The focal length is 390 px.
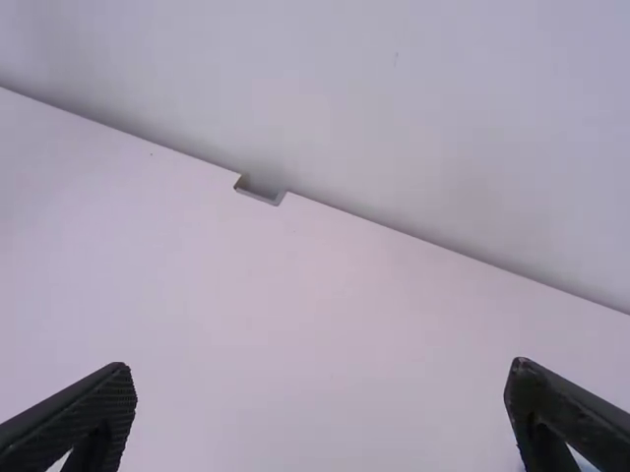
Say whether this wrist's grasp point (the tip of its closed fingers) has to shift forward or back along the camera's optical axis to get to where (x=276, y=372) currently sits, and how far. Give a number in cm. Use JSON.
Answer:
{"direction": "forward", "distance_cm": 27.4}

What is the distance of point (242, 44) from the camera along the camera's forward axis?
40.4cm

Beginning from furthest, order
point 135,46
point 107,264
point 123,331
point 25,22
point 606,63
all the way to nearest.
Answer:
1. point 25,22
2. point 135,46
3. point 107,264
4. point 123,331
5. point 606,63

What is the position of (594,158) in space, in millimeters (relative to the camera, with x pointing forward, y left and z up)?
(364, -265, 78)

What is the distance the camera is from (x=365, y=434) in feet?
1.139

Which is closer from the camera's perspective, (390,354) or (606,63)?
(606,63)

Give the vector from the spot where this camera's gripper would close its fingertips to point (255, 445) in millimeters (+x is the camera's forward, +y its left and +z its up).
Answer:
(234, 53, -141)

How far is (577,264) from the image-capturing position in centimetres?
46.1

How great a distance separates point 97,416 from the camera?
80 millimetres

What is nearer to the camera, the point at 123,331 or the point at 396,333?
the point at 123,331

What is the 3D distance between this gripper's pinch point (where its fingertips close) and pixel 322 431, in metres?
0.283

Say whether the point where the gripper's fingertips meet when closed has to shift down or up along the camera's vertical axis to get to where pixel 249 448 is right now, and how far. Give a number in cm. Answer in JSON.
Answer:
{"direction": "down", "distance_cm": 14.3}

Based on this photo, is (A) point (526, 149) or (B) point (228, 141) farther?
(B) point (228, 141)

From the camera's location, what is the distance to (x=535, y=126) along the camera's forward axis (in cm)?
36.0

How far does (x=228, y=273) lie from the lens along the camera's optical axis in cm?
42.5

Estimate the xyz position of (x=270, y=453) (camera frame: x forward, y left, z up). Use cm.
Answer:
(32.7, 3.9, -18.2)

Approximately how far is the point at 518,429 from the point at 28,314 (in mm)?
426

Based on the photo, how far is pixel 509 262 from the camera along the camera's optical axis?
49.6cm

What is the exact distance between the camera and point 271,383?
0.362m

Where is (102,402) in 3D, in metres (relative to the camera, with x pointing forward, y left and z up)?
(0.082, 0.046, -0.035)

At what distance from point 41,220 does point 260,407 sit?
0.321m

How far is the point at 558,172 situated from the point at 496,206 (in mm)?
73

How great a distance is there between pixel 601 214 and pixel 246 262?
0.386 metres

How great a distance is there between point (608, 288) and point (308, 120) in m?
0.421

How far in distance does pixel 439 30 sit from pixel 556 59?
9.8 cm

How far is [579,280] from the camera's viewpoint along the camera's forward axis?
1.575 ft

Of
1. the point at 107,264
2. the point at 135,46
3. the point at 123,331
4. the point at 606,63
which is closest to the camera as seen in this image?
the point at 606,63
